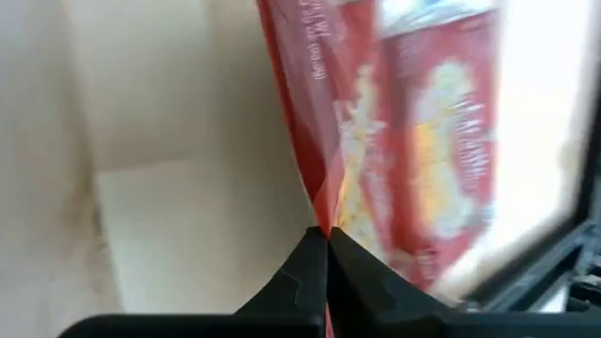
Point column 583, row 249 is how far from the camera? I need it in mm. Approximately 444 millimetres.
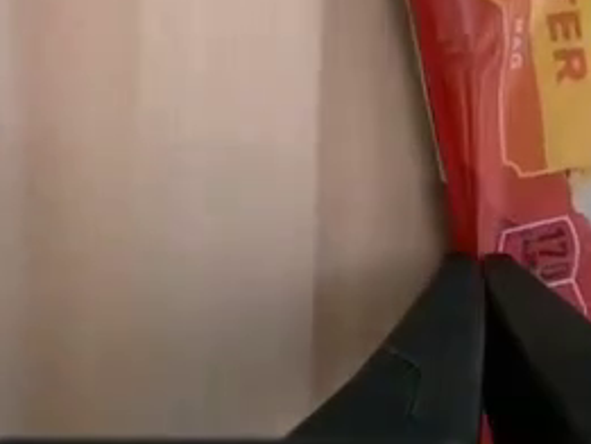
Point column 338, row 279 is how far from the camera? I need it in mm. Approximately 104 millimetres.
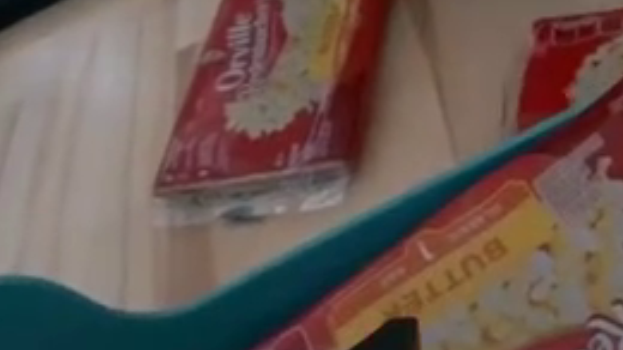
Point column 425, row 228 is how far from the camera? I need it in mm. Approximately 201 millimetres.
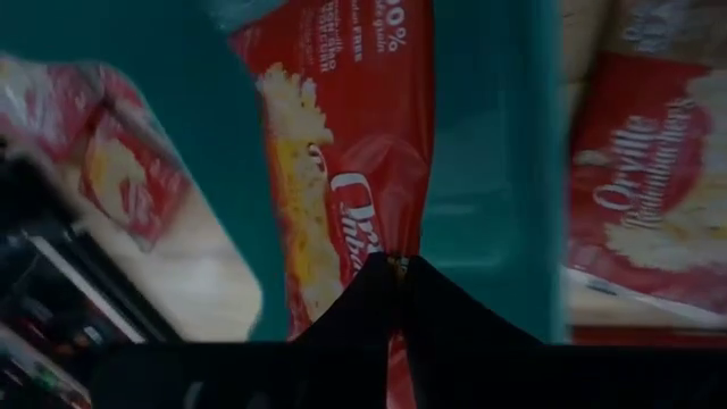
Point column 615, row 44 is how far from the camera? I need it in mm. Approximately 158 millimetres.
